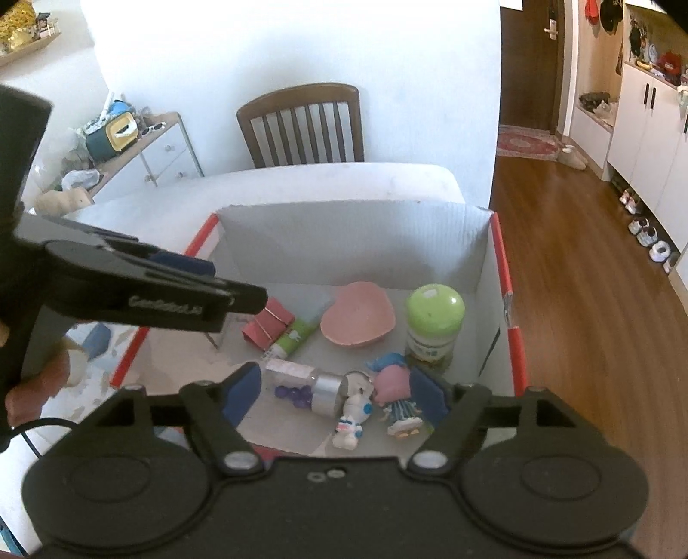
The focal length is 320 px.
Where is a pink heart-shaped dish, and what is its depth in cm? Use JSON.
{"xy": [361, 313], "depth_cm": 30.7}
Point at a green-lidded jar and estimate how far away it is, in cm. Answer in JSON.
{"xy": [435, 311], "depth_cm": 22.2}
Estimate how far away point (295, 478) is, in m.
0.05
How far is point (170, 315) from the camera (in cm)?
12.1
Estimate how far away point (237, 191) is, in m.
0.56
